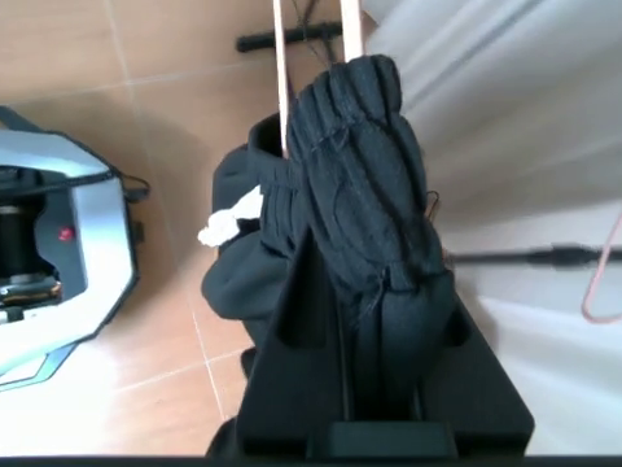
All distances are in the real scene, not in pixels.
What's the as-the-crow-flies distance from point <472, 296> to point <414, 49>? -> 754 mm
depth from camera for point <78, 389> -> 1129 mm
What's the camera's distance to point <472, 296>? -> 1239 mm
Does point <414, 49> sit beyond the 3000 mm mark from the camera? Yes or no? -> no
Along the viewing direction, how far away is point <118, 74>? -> 1175 mm
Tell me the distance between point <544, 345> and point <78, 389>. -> 1223 mm
